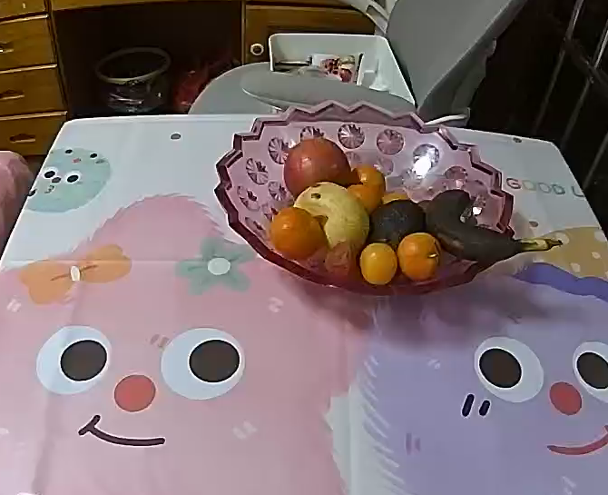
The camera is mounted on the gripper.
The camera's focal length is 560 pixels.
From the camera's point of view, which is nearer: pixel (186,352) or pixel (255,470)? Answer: It's pixel (255,470).
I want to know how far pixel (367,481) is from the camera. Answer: The camera is 38.3 cm from pixel (367,481).
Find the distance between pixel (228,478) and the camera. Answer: It's roughly 37.8 cm from the lens.
